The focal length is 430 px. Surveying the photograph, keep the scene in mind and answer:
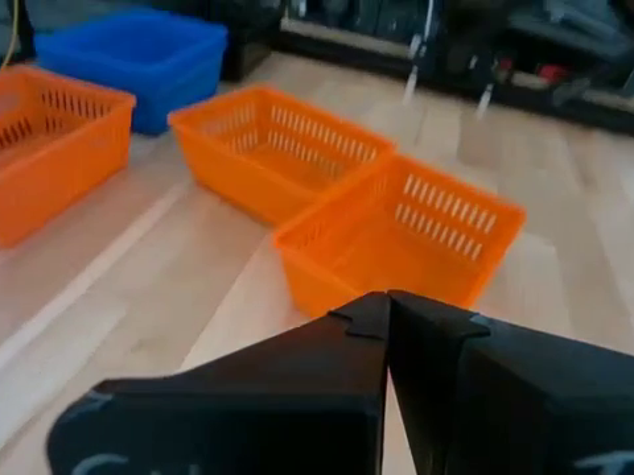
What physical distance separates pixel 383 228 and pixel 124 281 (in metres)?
0.193

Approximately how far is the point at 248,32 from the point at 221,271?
0.361 metres

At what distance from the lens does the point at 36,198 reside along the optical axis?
29.8cm

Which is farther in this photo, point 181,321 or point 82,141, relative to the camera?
point 82,141

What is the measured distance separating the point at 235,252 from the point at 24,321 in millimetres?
130

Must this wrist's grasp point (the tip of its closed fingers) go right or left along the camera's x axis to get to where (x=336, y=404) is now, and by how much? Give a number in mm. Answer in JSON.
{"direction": "left", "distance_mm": 16}

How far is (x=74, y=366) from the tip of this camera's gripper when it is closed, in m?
0.199

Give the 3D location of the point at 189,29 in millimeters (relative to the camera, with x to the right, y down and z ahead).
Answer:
(-141, -231, 486)

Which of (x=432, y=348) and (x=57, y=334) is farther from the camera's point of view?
(x=57, y=334)

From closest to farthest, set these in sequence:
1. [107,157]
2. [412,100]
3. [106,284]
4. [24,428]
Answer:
[24,428]
[106,284]
[107,157]
[412,100]

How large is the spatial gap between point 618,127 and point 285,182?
529mm

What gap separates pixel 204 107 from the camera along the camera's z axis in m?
0.359

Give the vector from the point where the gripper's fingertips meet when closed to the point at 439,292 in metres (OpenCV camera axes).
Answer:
(0.070, 0.019, 0.192)

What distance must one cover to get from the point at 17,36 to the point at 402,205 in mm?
3082

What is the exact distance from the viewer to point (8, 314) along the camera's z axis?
0.256 metres

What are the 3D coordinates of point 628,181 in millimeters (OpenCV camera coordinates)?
(360, -65, 469)

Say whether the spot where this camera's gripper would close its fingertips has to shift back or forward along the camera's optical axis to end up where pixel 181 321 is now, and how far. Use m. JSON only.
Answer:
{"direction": "forward", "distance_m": 0.155}

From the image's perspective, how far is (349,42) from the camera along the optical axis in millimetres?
664

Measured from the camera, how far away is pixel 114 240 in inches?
12.24

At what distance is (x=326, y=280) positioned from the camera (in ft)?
0.769

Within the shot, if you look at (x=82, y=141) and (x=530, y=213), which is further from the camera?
(x=530, y=213)

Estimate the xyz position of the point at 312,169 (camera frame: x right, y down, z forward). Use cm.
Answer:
(-0.4, -6.4, 40.8)

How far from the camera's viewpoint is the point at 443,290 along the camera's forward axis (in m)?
0.302

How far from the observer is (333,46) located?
0.649 metres

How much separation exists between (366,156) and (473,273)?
0.437 ft

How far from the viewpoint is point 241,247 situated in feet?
1.048

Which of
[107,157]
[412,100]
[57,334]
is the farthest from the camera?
[412,100]
